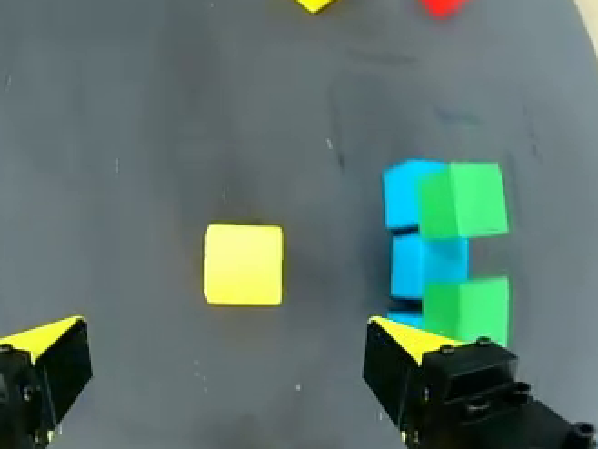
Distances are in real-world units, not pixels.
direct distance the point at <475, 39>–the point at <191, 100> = 0.206m
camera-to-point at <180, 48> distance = 0.182m
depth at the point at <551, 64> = 0.259m
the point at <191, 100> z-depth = 0.180m
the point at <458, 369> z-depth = 0.075m
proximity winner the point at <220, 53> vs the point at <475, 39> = the point at <220, 53>
